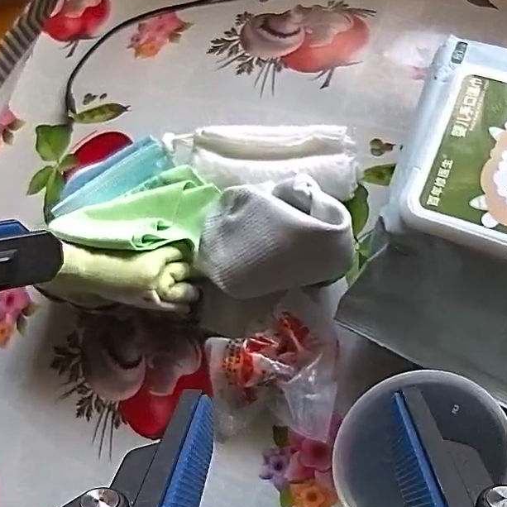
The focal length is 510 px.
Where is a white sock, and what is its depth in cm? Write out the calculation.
Location: (286, 236)
Edge pixels: (262, 189), (280, 290)
Size in pixels = √((280 − 262)² + (290 − 189)²) = 103 px
True size ≈ 5.1 cm
Distance = focal length × true size / size in pixels = 510 × 5.1 / 103 = 25.3 cm
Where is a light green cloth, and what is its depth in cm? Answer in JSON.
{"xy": [166, 211], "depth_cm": 29.3}
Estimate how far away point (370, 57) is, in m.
0.32
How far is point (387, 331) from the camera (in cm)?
22.9
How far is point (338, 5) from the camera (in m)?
0.35
